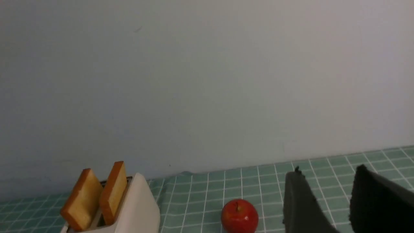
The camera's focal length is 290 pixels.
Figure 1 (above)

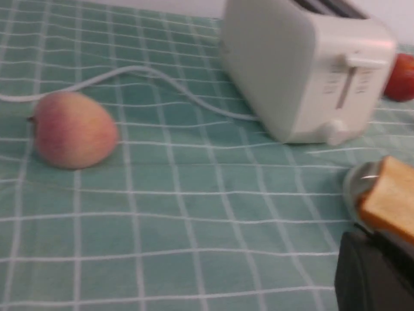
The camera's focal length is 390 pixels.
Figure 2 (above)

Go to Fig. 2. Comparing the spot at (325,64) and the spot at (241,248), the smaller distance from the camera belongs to the spot at (241,248).
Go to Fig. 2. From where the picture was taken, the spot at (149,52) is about 57 cm away.
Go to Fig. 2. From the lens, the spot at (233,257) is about 34 cm away.
